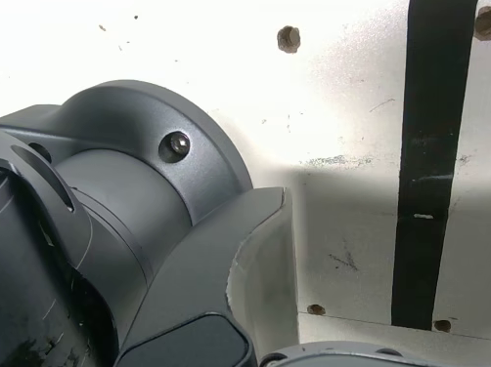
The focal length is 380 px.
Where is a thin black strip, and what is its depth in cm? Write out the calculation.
Position in the image: (427, 159)
Edges: (401, 154), (455, 161)
Size in pixels = √((455 - 401)² + (161 - 154)²) = 54 px
Physical size ≈ 2.0 cm
Distance from the camera = focal length × physical size / size in pixels = 380 × 2.0 / 54 = 14.1 cm
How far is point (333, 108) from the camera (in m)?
0.144
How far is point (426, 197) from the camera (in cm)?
15.5
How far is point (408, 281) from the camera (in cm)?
18.1
